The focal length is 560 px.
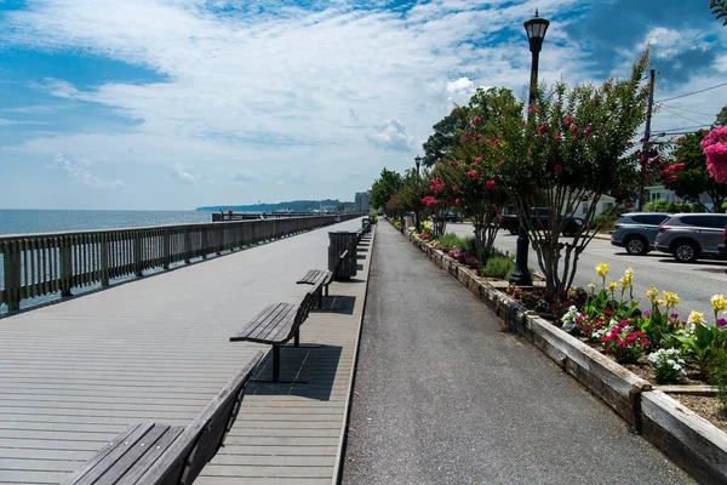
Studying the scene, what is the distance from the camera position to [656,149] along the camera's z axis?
7695 millimetres

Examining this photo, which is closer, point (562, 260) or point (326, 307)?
point (326, 307)

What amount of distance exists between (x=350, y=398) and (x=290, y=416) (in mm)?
734

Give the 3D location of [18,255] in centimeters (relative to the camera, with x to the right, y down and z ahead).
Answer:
(-519, 19, 848)

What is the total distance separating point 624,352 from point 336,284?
24.1ft

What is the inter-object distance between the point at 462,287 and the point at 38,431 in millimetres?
9535

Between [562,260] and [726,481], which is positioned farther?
[562,260]

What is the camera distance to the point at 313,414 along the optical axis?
15.0 feet

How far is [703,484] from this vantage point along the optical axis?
354 cm

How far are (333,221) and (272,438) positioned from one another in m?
57.1

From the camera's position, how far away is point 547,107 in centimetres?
823

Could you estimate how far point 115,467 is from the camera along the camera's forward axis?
8.31ft

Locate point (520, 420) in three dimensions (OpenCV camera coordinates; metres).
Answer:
(1.29, 1.46, 4.64)

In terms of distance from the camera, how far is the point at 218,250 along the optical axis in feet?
61.2

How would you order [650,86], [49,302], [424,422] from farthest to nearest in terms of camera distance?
[49,302] > [650,86] > [424,422]

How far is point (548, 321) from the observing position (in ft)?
23.5

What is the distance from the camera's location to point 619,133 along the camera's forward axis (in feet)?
24.5

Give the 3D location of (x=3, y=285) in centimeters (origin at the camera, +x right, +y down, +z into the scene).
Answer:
(-523, 62, 817)

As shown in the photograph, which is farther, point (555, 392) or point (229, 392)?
point (555, 392)

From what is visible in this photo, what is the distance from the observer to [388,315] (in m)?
9.12

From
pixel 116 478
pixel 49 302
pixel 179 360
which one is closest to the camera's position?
pixel 116 478

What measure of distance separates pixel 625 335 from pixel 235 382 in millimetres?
4164

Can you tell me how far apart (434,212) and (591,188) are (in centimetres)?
1978
